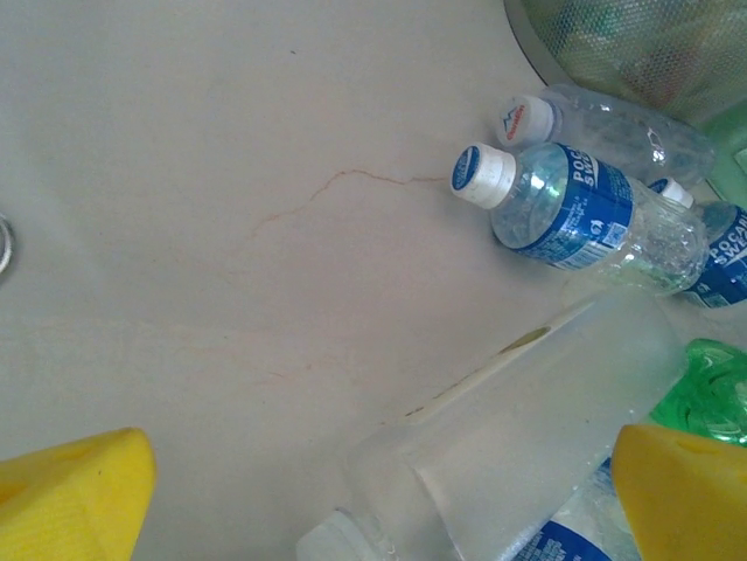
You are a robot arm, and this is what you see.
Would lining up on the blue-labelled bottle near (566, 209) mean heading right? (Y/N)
Y
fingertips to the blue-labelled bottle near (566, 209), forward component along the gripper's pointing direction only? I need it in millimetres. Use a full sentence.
The forward offset of the blue-labelled bottle near (566, 209) from the gripper's fingertips along the tool axis is 152 mm.
